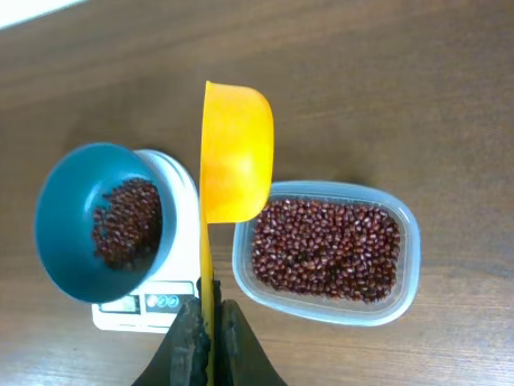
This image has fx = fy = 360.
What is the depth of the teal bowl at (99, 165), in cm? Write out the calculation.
Real span: about 16.2 cm
Edges: (52, 171), (149, 275)
Span in pixels = sqrt((149 - 52)^2 + (275 - 171)^2) = 142 px
Depth = focal length * real span / span in pixels = 360 * 16.2 / 142 = 41.1 cm
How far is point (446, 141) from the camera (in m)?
0.36
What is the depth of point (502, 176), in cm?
34.4
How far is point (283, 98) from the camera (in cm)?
43.1
